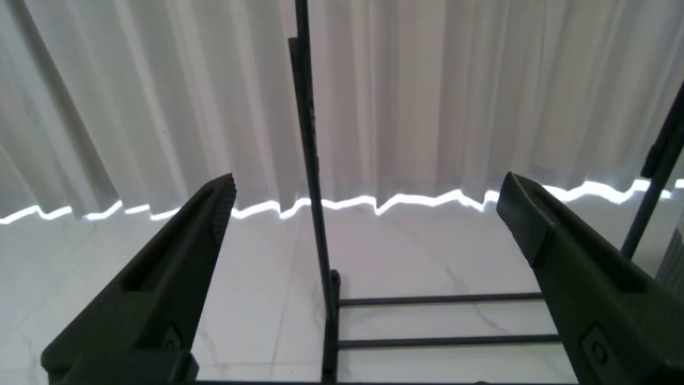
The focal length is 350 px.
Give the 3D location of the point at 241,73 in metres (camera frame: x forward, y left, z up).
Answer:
(1.257, 0.350, 0.448)

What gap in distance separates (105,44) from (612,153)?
77.67 inches

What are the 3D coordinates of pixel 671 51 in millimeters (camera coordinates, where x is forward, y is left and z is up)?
(1168, -1155, 497)

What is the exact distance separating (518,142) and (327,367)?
1.129 m

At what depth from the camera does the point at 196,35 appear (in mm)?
1182

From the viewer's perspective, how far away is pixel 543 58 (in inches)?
47.68

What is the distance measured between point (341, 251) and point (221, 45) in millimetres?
840

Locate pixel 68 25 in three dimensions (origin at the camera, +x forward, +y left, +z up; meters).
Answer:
(1.159, 0.909, 0.582)

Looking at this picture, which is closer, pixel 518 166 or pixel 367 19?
pixel 367 19

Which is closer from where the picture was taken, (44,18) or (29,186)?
(44,18)

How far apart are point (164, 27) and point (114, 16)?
0.162 meters

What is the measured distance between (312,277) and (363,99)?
2.254 ft

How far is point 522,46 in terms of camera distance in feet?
3.902

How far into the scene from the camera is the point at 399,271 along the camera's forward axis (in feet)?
3.761

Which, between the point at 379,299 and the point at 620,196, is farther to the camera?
the point at 620,196

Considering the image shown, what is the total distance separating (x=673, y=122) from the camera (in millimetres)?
653

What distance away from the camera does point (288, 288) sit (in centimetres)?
111.6

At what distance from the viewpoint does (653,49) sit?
3.824 feet

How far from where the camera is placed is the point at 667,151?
663 millimetres

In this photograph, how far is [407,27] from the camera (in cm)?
116.5

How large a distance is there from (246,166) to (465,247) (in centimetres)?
93.2
